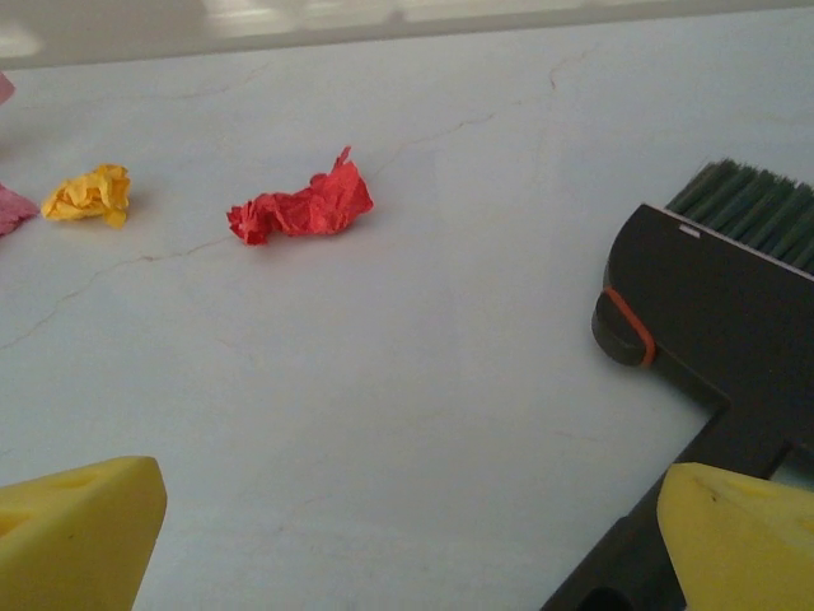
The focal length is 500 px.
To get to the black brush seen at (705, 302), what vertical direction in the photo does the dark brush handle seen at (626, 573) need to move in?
up
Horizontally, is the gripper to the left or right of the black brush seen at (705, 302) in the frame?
left
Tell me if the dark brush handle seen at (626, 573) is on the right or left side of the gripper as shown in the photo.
right
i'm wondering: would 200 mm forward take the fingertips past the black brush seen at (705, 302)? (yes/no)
yes
